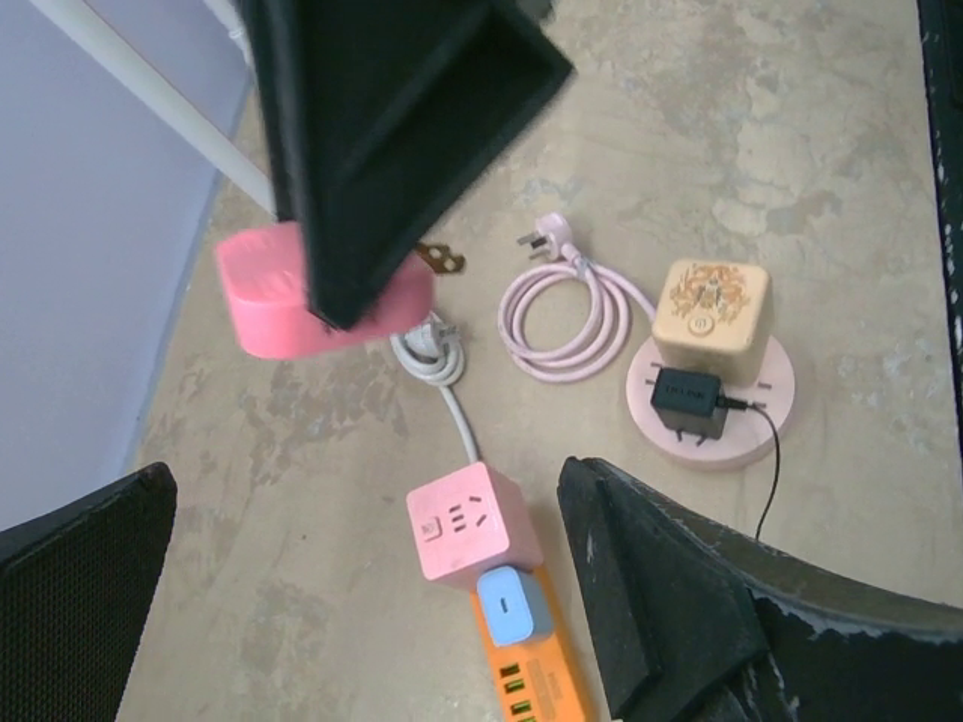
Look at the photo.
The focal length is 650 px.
- When the pink cube socket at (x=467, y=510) is pulled away from the pink round disc, which side of the pink cube socket goes first, left or right?
- left
- With y measured upward from the image's bottom edge, which of the black plug adapter or the blue block at (x=512, y=594) comes first when sorting by y ascending?
- the blue block
- If the items were listed from top to bottom as they appear in the image, would the black plug adapter come before the blue block at (x=512, y=594)?
- yes
- Which way should the wrist shift in the image, left or right, to go from hovering above the blue block at (x=512, y=594) to hovering above the pink round disc?
- right
- Which side of the black plug adapter, right or left as the camera sees it, would you poke so that it slides farther from the blue block at (x=512, y=594)?
- left
- If I tell a helper to swap the black plug adapter with the pink cube socket, in which direction would they carry the pink cube socket across the image, right or left?
- right
